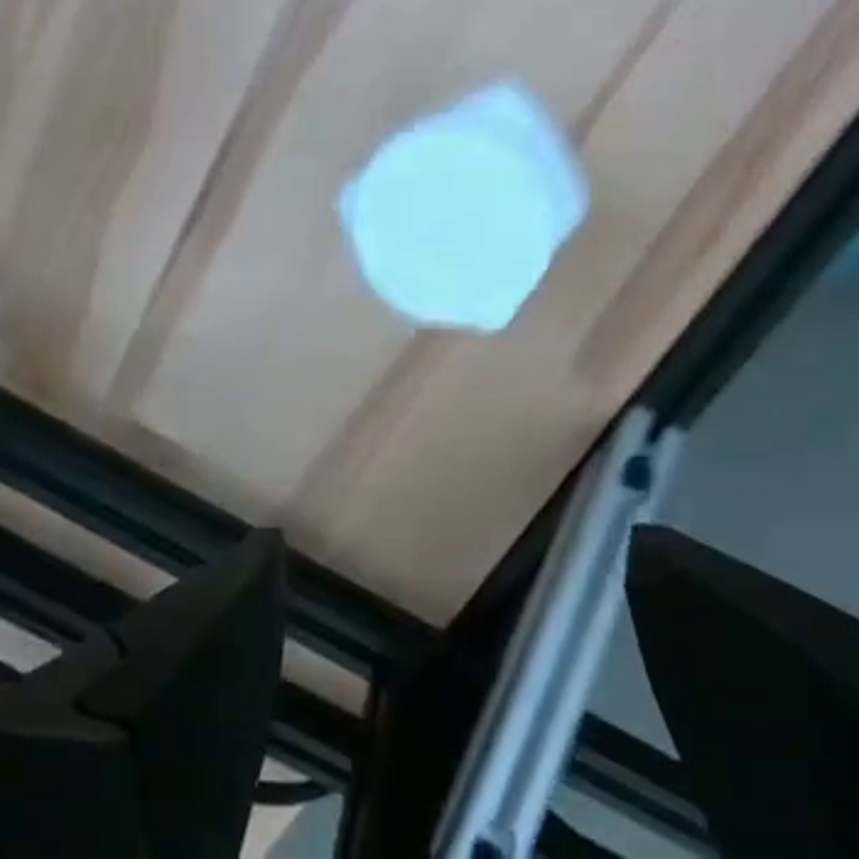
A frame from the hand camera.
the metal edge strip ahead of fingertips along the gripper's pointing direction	12 cm
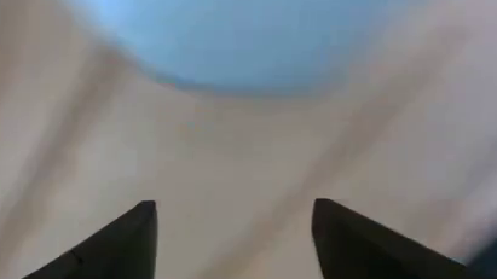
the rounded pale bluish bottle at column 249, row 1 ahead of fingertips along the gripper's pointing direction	3 cm
